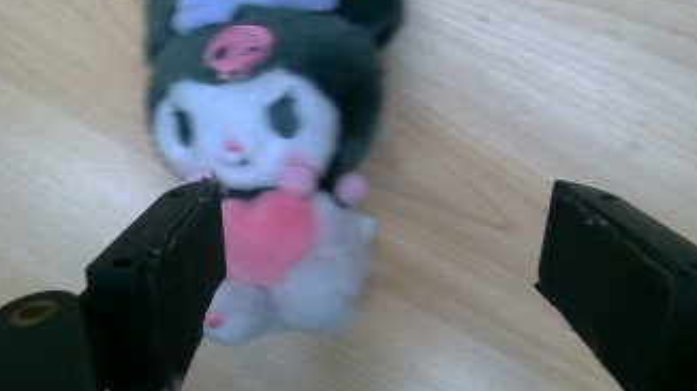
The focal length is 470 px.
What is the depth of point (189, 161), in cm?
13.5
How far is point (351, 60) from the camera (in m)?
0.13
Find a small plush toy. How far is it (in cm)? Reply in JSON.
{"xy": [264, 101], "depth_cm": 12.6}
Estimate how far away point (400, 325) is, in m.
0.17
